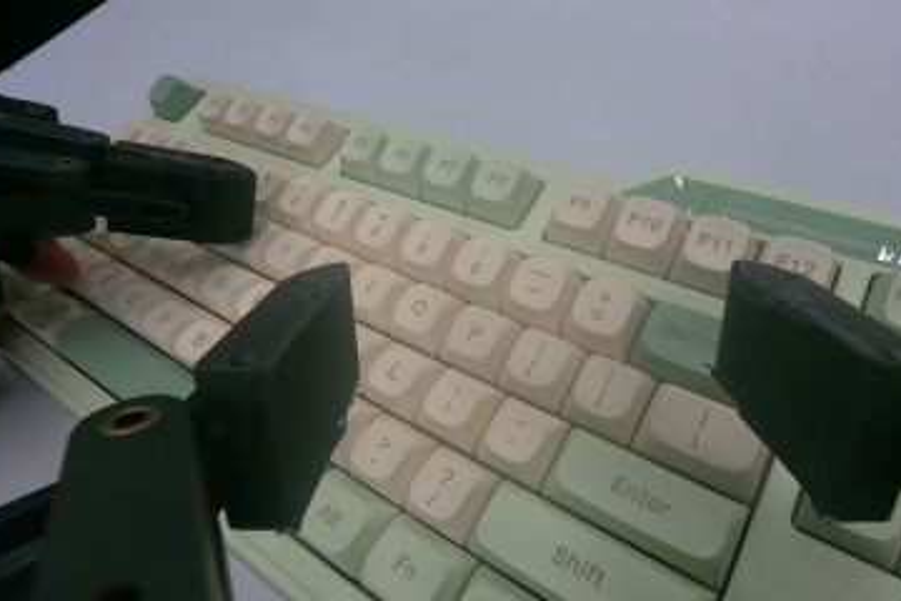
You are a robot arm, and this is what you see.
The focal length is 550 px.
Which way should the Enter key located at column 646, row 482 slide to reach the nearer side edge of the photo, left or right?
right
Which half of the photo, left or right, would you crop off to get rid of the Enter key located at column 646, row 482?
right
